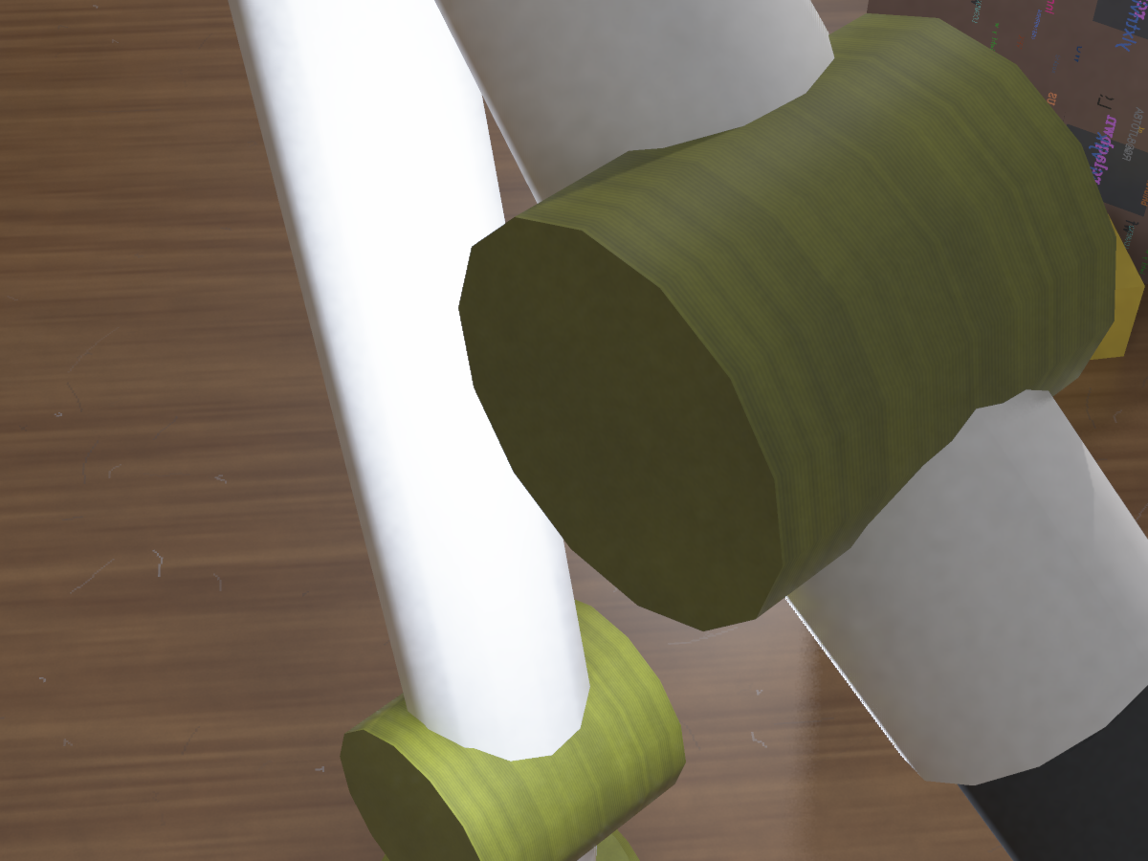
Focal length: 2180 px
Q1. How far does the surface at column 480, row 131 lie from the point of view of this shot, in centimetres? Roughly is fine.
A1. 48 cm

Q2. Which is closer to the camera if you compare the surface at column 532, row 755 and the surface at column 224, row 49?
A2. the surface at column 532, row 755

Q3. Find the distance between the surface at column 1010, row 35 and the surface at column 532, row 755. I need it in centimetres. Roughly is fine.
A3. 41 cm

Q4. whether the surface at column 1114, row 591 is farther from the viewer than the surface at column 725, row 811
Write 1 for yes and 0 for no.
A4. 0

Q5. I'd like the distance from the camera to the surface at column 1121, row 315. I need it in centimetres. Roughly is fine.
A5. 85 cm

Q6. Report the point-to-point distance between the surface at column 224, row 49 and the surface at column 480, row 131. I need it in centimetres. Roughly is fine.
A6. 54 cm

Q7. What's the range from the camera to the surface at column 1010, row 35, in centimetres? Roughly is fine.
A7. 85 cm

